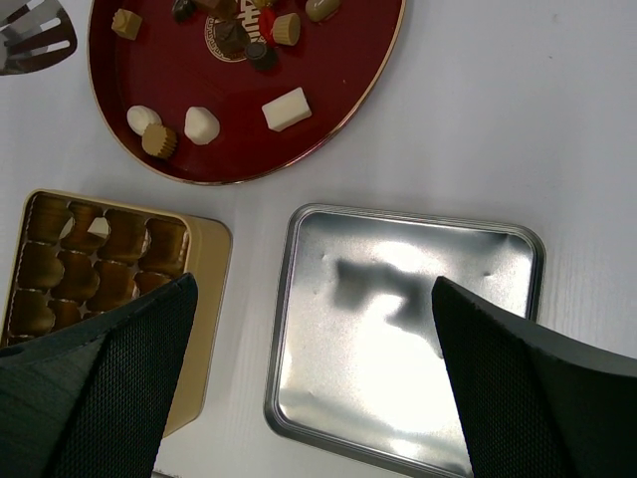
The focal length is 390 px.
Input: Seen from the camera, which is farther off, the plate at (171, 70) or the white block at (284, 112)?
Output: The plate, it's more distant.
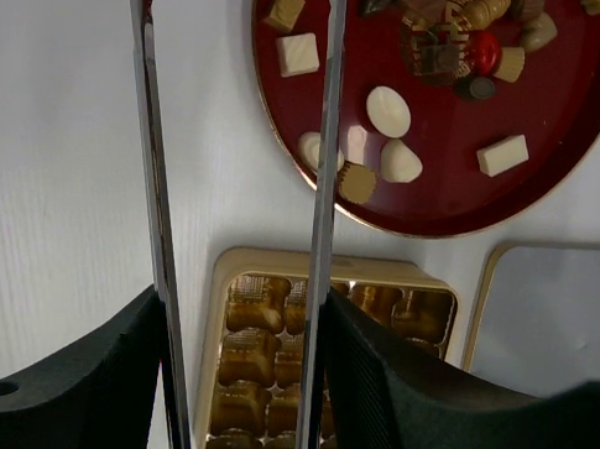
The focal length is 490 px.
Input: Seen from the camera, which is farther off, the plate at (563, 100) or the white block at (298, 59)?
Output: The plate, it's more distant.
